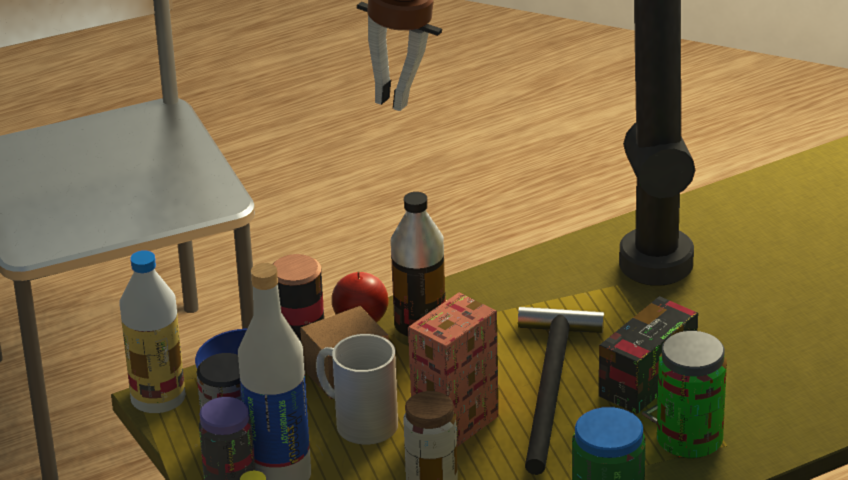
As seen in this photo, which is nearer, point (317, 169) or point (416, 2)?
point (416, 2)

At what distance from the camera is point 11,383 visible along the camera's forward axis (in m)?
4.69

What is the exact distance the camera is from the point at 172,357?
319.5 centimetres

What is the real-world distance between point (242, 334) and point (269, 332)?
0.34 metres

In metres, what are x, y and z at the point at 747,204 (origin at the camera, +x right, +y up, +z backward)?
(0.449, 0.049, -3.576)

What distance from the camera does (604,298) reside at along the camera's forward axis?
3.40 metres

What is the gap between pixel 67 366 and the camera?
472.6cm

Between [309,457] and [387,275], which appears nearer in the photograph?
[309,457]

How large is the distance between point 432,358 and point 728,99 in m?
2.47

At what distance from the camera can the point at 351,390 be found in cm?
312.2

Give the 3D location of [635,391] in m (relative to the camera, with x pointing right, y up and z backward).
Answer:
(0.261, -0.187, -3.181)

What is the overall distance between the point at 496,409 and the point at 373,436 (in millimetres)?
158

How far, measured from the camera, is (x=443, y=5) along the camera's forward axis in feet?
19.01

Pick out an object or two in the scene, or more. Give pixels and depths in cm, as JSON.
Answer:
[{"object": "jar", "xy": [226, 439], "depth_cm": 300.6}, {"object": "bottle", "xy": [274, 384], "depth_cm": 300.1}]

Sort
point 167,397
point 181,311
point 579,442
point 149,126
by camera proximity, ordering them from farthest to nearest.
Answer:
point 181,311
point 149,126
point 167,397
point 579,442

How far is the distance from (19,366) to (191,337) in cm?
32.0

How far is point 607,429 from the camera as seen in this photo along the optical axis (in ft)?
9.83

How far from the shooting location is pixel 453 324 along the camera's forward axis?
308.9cm
